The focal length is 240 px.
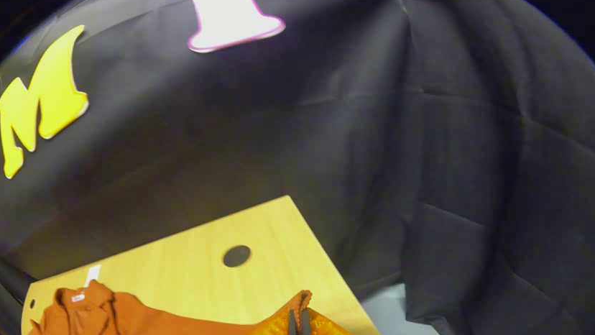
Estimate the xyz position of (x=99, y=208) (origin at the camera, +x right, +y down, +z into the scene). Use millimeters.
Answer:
(-443, 75, 368)

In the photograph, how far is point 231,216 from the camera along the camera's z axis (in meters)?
0.49

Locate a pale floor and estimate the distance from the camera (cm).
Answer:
(420,333), 56.3 cm

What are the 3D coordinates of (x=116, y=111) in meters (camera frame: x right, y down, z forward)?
(-0.340, -0.143, 0.330)

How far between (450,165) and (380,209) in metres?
0.26

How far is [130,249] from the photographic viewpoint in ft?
1.40

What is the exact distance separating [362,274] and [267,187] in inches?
19.70

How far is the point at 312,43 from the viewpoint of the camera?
434 mm

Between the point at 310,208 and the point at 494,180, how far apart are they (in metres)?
0.49

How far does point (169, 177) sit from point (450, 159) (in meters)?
0.69

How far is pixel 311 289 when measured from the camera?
26.7 centimetres

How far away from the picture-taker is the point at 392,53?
49.8cm

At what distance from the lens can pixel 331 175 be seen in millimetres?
552

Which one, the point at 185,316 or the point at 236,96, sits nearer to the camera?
the point at 185,316

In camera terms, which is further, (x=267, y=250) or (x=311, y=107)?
(x=311, y=107)

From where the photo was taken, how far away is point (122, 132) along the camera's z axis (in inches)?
13.73

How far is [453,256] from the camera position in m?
0.54

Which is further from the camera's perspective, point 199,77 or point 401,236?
point 401,236
